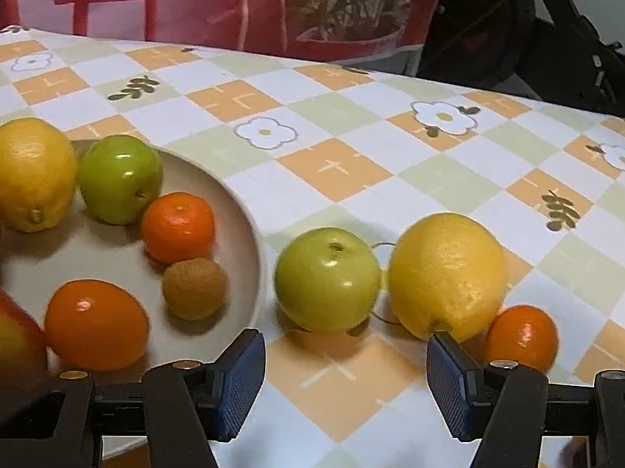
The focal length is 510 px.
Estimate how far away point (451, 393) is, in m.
0.120
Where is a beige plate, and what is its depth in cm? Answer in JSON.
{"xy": [81, 248], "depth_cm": 23.7}
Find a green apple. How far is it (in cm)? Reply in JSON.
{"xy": [328, 272], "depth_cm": 21.3}
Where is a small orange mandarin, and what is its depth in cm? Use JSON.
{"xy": [96, 328], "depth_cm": 17.2}
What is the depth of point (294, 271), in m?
0.214
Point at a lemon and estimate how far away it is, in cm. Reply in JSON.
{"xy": [447, 269], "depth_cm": 21.2}
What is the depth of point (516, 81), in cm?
137.5
